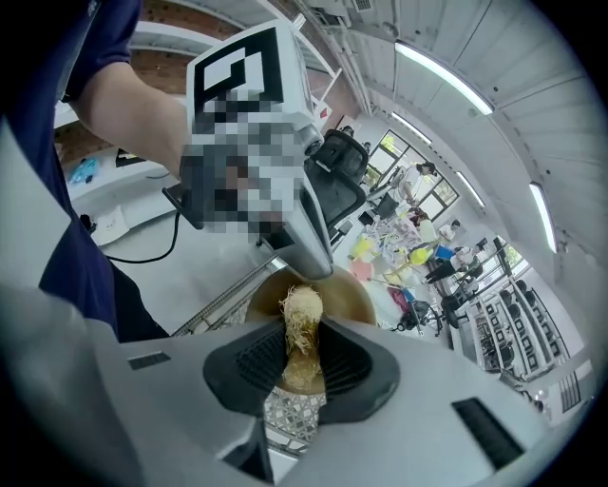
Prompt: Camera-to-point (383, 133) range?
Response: 3541 mm

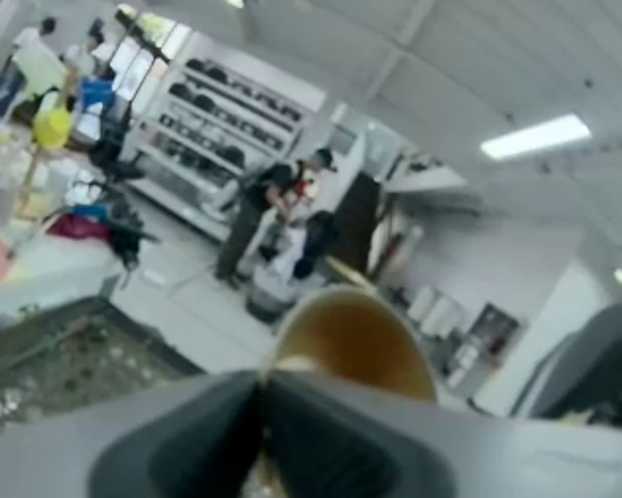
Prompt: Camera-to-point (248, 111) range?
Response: 3436 mm

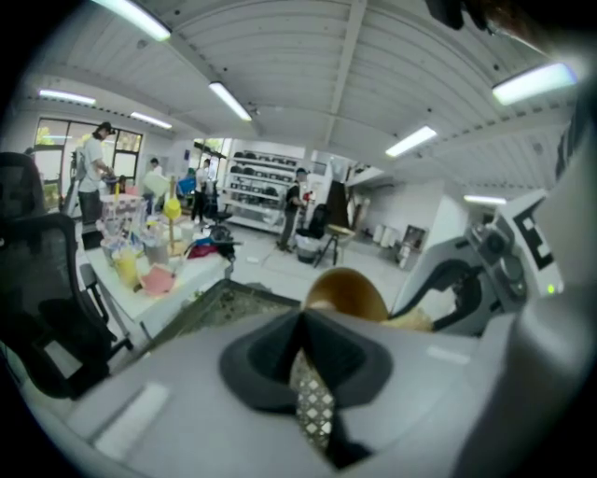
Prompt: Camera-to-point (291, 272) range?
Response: 2119 mm

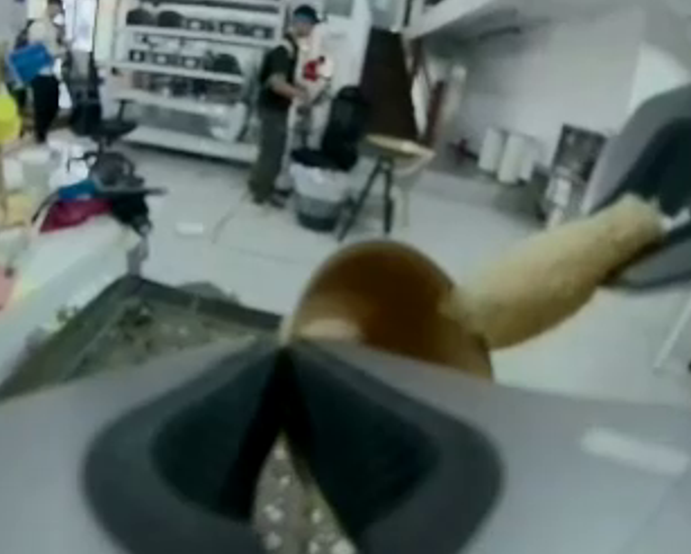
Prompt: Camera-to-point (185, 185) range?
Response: 2670 mm

